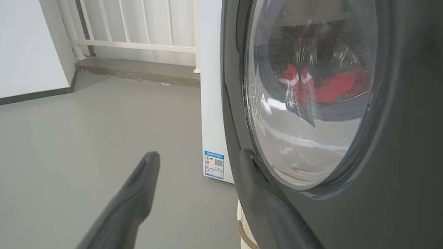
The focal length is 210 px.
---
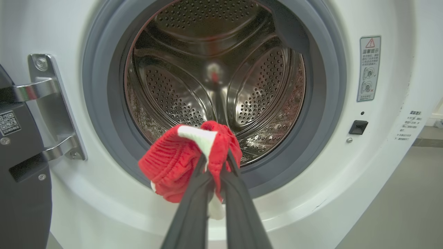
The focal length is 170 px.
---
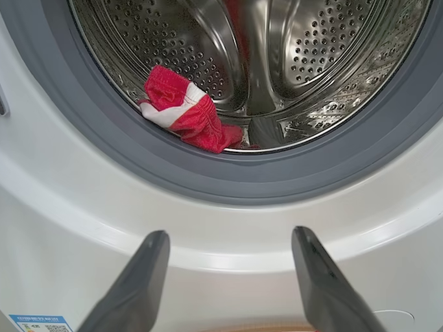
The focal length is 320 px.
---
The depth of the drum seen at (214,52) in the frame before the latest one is 0.47m.
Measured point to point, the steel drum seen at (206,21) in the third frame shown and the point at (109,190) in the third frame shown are 0.36m apart.
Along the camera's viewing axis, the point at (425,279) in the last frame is 0.35m out.
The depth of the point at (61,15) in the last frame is 0.23m.
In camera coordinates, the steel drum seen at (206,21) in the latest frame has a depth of 0.53m.
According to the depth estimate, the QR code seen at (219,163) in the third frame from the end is 0.65m from the camera.
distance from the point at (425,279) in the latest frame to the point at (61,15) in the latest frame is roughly 0.43m
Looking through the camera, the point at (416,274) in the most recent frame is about 0.34m away.
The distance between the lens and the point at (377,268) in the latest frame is 0.33m.
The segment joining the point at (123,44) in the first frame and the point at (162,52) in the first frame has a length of 0.27m.
